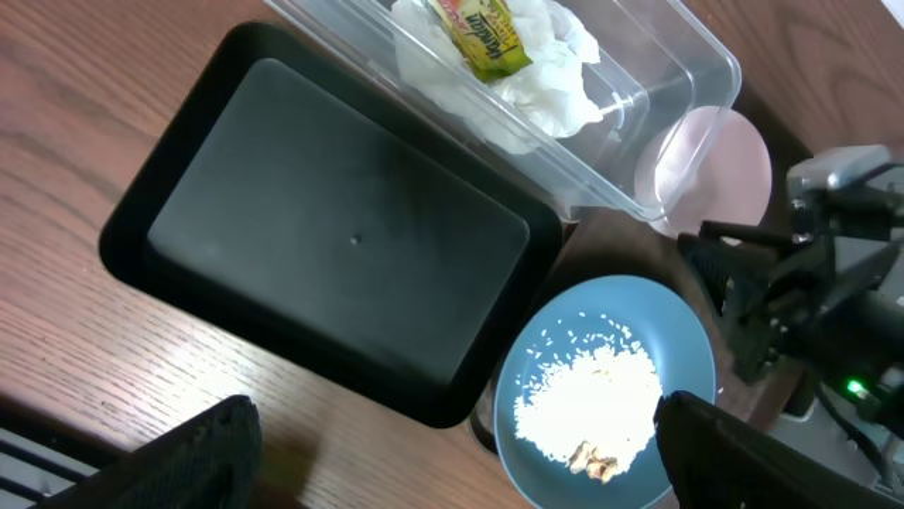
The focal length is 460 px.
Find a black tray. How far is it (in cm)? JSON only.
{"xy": [339, 242], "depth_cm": 35.0}
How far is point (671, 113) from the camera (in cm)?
36.7
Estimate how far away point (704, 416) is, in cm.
7.8
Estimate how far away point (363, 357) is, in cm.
36.0
